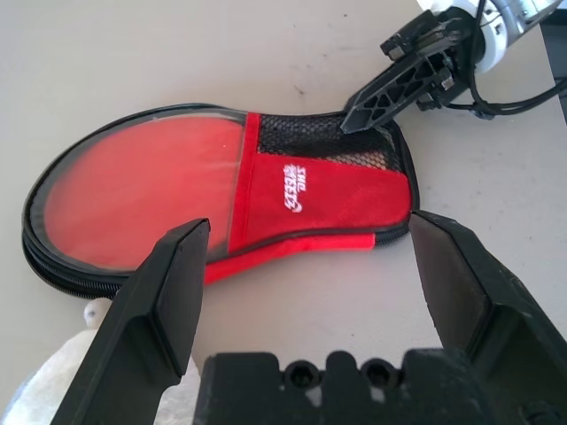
i need the depth for the surface at (252, 220)
Roughly is fine.
Answer:
10 inches
So how far away from us is the surface at (311, 130) in this picture? Roughly is fine.
Answer:
12 inches
Is it the surface at (250, 360) or the surface at (189, 300) that's closer to the camera?
Answer:
The surface at (250, 360)
Is the surface at (226, 186) nearer the camera than the surface at (89, 132) is? Yes or no?
Answer:
Yes
